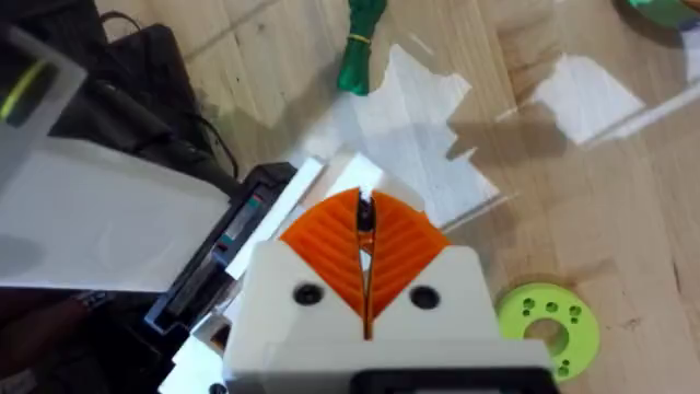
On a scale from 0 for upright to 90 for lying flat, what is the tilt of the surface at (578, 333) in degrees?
88 degrees

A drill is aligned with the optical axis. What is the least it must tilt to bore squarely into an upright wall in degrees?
78 degrees

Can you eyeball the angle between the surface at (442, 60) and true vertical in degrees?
90 degrees

